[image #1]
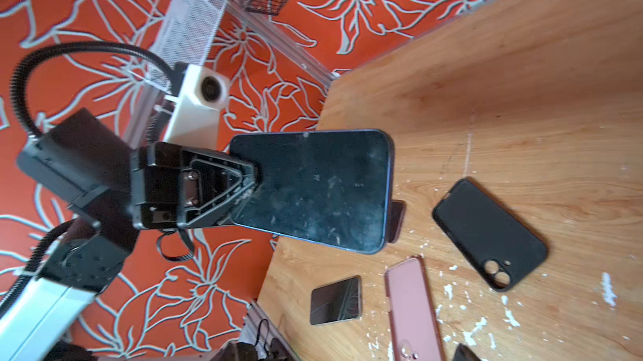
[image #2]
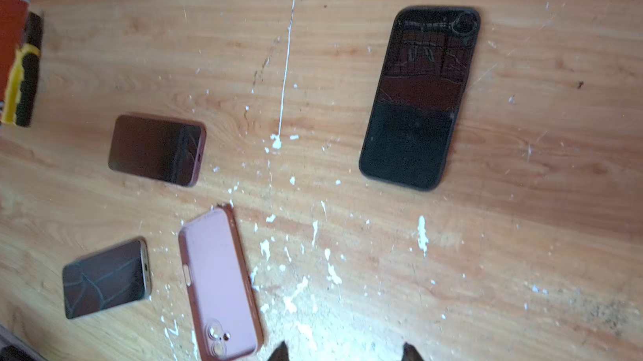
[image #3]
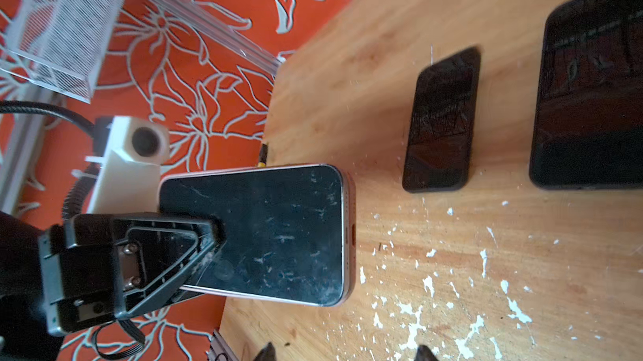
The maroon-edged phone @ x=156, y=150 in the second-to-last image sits thirty-three centimetres from the camera.
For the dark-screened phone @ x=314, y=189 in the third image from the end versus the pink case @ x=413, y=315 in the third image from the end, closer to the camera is the dark-screened phone.
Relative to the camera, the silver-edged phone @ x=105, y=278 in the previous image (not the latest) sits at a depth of thirty-four centimetres.
